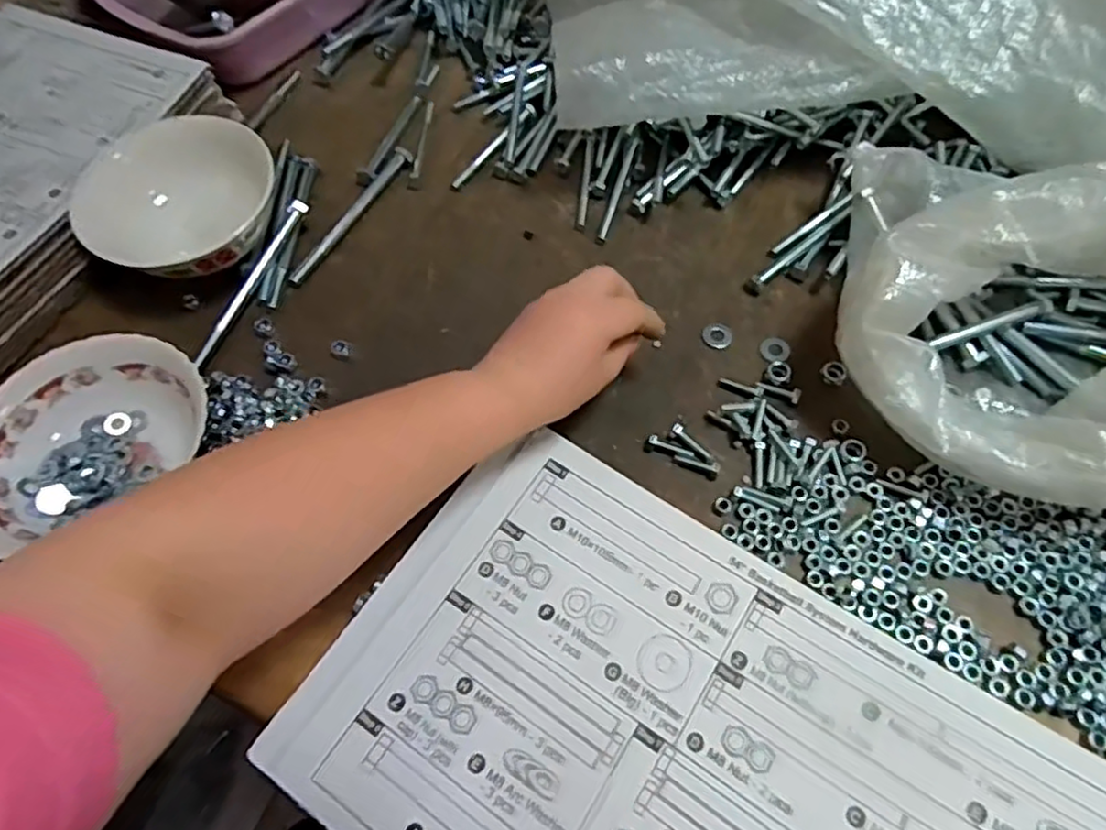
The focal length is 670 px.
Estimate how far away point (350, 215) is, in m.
0.534
